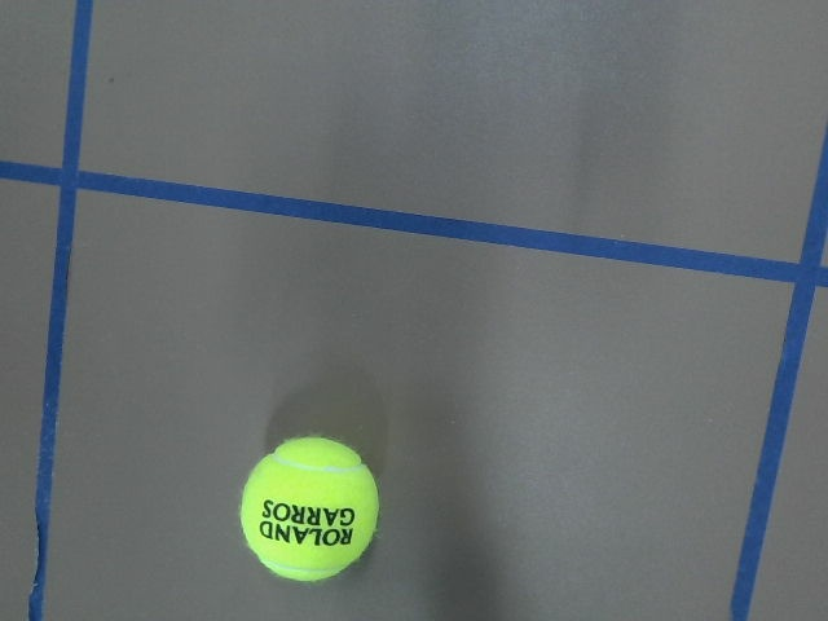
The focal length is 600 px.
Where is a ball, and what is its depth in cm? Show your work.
Position in the image: (308, 511)
Endpoints: (255, 552), (364, 465)
Span in the image = √((364 − 255)² + (552 − 465)²) = 139 px
Physical span ≈ 6.5 cm
Distance from the camera = focal length × physical span / span in the image = 600 × 6.5 / 139 = 28.1 cm
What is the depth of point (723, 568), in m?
0.319
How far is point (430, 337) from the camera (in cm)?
32.6
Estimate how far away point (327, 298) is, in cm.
33.1
